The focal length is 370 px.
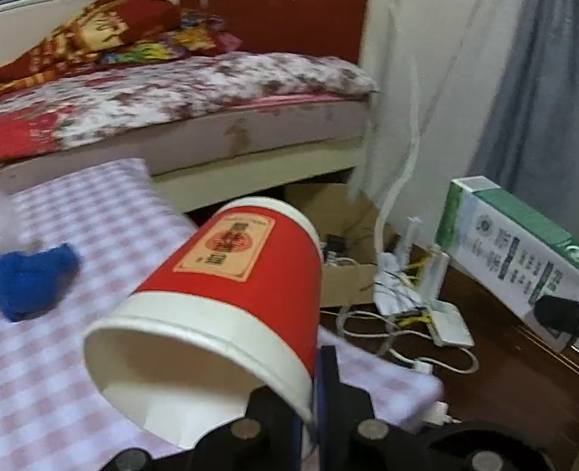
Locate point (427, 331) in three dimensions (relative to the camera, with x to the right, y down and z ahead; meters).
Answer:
(0.342, 0.235, 0.846)

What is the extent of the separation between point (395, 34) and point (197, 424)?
1.044 meters

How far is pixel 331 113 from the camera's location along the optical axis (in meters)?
0.888

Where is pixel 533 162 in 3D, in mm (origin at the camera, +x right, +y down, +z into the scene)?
(444, -144, 562)

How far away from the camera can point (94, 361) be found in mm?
105

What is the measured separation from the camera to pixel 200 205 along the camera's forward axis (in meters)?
0.770

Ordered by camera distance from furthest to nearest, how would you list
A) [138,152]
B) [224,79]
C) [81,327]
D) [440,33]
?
1. [440,33]
2. [224,79]
3. [138,152]
4. [81,327]

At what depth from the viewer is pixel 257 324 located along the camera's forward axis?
8.8cm

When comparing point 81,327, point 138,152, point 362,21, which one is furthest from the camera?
point 362,21

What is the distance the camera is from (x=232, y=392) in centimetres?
13.3

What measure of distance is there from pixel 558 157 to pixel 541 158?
0.113 ft

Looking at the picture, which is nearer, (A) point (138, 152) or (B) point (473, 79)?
(A) point (138, 152)

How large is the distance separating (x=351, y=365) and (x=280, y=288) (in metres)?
0.153

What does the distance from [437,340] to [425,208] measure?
383 mm

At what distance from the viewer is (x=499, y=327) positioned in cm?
85.4

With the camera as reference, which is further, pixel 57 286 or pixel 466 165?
pixel 466 165

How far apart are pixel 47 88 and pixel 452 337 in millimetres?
1271

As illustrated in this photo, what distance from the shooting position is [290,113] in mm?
806

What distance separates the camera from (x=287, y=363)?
0.285 ft

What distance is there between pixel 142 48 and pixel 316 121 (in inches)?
31.49

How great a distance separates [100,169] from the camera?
494 millimetres

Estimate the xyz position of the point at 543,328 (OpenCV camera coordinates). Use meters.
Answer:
(0.149, 0.052, 0.174)

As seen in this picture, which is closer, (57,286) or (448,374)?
(57,286)
